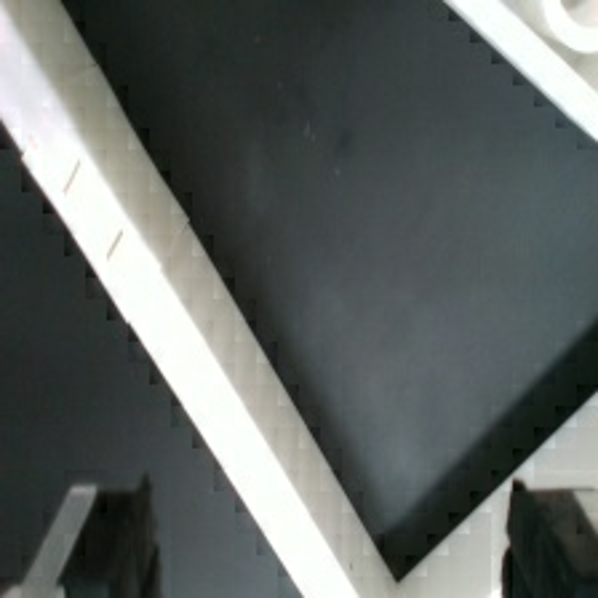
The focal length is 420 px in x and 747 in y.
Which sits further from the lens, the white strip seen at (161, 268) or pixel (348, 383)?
pixel (348, 383)

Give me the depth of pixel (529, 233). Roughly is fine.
approx. 17 centimeters

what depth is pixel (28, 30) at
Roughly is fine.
approx. 14 centimeters

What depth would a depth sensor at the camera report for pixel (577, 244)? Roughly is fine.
approx. 17 centimeters

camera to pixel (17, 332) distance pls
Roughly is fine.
approx. 20 centimeters

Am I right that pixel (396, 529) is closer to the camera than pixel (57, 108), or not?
no

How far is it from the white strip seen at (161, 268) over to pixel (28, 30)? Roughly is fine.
approx. 6 centimeters

